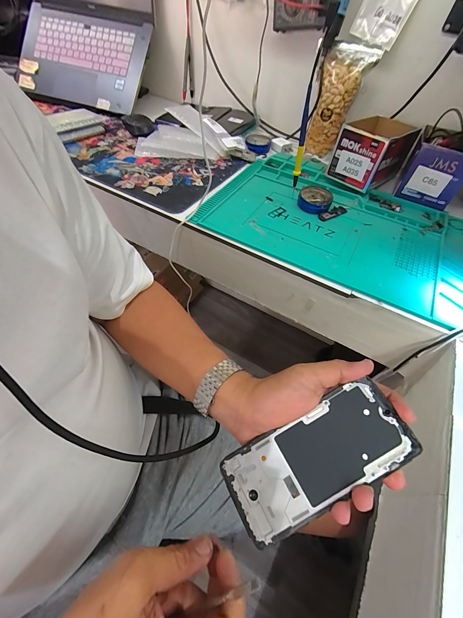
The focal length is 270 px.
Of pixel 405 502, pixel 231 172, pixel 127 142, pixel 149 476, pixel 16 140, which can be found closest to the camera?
pixel 16 140

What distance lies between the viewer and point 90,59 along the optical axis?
703 millimetres

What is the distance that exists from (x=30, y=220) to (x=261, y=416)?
0.231 meters

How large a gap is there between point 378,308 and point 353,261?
89 millimetres

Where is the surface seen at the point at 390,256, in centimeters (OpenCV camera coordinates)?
(26.0, -8.5, 43.5)

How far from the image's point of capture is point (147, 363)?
1.092 ft

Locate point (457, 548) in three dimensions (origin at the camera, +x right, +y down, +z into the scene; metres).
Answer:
(0.185, 0.196, 0.217)

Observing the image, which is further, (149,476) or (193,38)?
(193,38)

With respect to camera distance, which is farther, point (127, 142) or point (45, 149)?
point (127, 142)

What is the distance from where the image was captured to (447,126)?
1.776 ft

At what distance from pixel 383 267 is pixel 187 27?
76.0cm

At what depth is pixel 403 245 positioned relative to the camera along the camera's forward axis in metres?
0.457

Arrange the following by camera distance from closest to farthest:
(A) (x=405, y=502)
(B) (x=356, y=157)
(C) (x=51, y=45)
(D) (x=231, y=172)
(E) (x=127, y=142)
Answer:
1. (A) (x=405, y=502)
2. (B) (x=356, y=157)
3. (D) (x=231, y=172)
4. (E) (x=127, y=142)
5. (C) (x=51, y=45)

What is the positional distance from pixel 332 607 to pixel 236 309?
101.6 cm

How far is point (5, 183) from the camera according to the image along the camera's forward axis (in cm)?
16.7

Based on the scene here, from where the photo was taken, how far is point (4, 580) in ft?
0.675

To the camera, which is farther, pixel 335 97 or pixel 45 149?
pixel 335 97

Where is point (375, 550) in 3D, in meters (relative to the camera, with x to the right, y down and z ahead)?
(0.159, 0.266, 0.293)

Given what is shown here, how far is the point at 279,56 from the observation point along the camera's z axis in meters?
0.614

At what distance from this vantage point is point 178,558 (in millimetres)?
199

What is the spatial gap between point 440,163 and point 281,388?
1.677 feet

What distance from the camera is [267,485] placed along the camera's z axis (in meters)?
0.231

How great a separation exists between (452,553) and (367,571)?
4.47 inches
